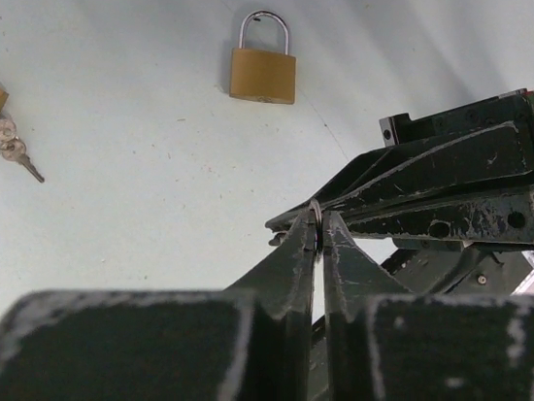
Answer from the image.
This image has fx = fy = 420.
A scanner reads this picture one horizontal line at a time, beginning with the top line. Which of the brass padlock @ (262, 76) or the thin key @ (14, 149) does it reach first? The brass padlock.
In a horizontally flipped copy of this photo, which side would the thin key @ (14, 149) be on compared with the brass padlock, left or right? Right.
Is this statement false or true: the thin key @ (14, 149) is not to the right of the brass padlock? True.
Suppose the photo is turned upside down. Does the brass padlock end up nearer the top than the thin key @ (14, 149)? No.
